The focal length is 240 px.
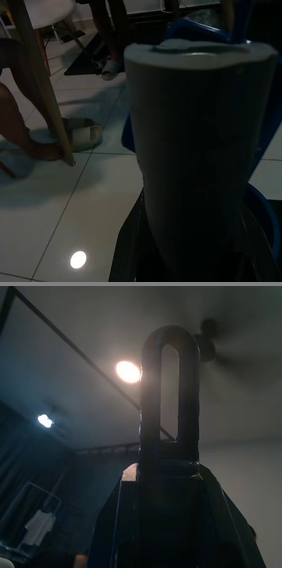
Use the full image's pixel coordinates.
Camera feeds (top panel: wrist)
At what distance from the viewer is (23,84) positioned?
42.59 inches

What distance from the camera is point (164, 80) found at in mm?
60

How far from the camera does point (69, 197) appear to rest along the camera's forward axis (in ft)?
3.224

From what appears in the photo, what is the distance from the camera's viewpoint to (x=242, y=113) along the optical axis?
6.1cm

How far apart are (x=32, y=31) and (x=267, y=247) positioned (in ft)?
3.172

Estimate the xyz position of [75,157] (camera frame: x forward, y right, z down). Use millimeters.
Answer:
(1135, -299, 75)

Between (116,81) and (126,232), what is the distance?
1.522 m

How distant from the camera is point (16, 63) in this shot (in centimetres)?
101.9

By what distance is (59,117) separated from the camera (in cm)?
100.0

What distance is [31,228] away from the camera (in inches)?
36.39

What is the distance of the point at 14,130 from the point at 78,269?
573 mm

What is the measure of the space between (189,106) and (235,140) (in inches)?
0.68

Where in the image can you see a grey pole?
(196, 141)

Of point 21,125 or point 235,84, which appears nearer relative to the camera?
point 235,84

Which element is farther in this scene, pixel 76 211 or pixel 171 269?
pixel 76 211

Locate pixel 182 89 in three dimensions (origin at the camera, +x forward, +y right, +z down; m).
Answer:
(0.060, 0.011, -0.013)

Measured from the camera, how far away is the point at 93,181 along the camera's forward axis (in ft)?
3.315

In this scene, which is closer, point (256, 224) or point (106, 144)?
point (256, 224)
